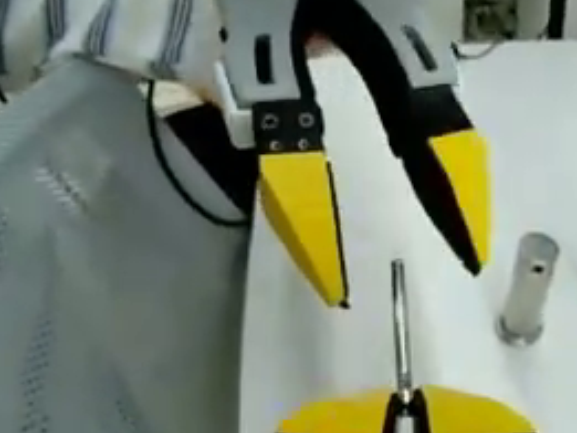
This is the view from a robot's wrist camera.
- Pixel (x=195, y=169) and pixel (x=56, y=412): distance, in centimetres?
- Roughly 18.2 centimetres.
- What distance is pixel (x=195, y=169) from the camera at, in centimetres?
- Estimated at 31.1 centimetres.
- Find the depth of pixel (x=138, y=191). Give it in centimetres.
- Pixel (x=138, y=191) sits about 26.7 centimetres away.
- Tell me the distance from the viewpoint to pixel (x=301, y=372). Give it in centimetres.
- Somewhere near 23.5 centimetres.
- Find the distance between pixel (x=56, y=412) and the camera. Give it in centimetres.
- About 18.1 centimetres.
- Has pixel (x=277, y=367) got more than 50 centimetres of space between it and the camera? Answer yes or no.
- no
